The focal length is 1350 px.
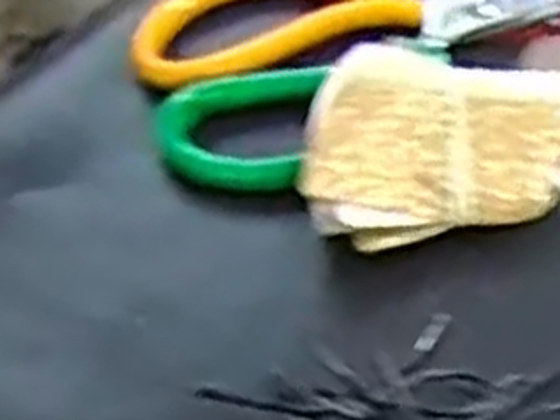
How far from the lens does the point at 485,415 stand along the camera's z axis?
0.357 meters

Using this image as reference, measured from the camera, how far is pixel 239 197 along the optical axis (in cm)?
43.8

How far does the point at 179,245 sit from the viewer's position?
1.416 feet

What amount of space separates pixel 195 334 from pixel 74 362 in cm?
3.6

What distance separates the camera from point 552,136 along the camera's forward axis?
0.420 meters

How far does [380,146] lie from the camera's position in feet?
1.352

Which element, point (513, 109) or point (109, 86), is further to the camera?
point (109, 86)

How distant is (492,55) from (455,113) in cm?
6.1

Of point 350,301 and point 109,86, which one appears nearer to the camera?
point 350,301

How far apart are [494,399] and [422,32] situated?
157 mm

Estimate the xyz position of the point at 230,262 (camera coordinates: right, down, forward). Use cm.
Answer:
(-1.5, 1.7, 42.7)

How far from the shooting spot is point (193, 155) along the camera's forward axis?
0.433 m

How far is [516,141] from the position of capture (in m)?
0.417

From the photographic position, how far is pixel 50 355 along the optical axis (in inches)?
16.05

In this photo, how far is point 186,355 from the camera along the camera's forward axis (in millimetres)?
408

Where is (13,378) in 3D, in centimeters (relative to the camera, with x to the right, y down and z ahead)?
(-7.6, 4.9, 40.2)

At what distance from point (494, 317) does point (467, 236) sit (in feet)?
0.108

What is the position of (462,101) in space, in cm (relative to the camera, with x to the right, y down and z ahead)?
(5.7, -3.4, 42.3)

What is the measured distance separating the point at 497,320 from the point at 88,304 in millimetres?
123

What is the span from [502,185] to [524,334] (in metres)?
0.048
